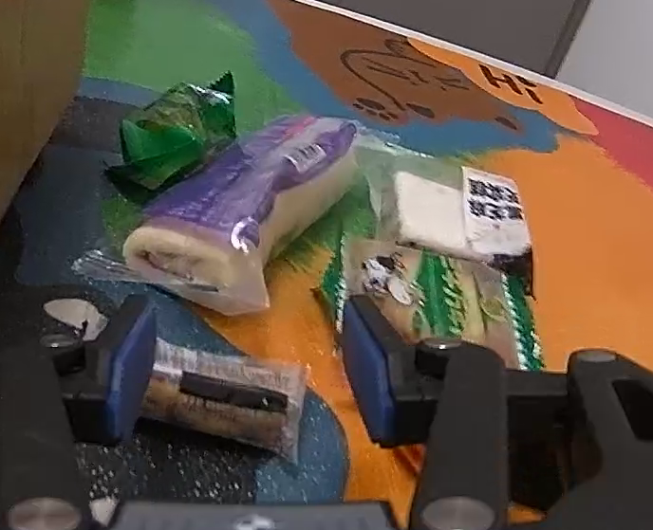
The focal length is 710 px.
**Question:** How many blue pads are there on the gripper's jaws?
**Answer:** There are two blue pads.

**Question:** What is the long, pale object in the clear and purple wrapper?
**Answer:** It looks like a packaged bread or cake roll.

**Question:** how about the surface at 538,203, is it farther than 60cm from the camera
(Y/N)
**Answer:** N

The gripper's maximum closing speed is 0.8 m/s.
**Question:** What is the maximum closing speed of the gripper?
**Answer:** 0.8 m/s

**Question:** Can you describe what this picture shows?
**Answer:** A gripper with black and blue jaws reaches over several wrapped snacks lying on a colourful surface with a cartoon animal and the word "Hi" printed on it.

